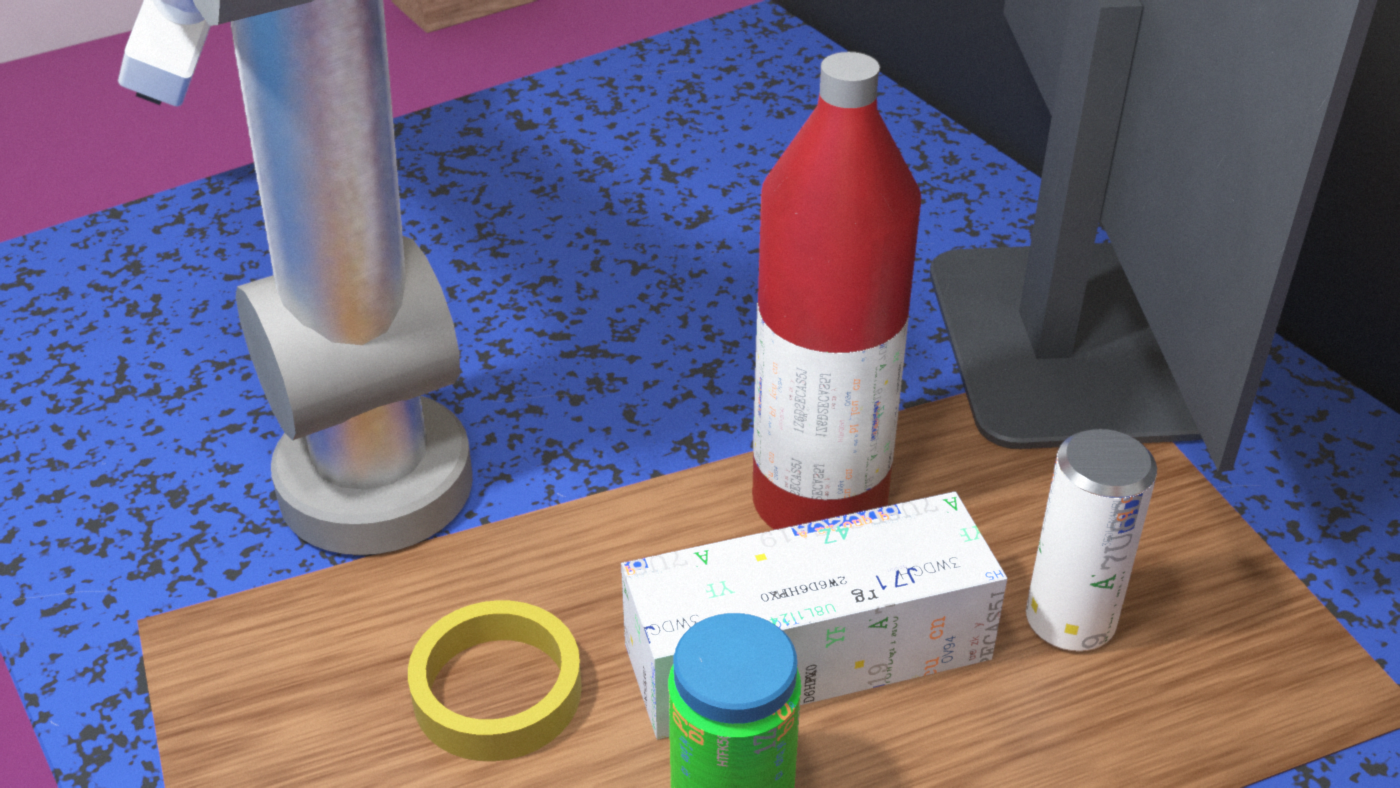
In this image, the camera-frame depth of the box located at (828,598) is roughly 852 mm.
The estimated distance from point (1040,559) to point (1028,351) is 252 mm.
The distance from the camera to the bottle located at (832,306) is 857 mm.
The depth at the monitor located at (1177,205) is 889 mm.
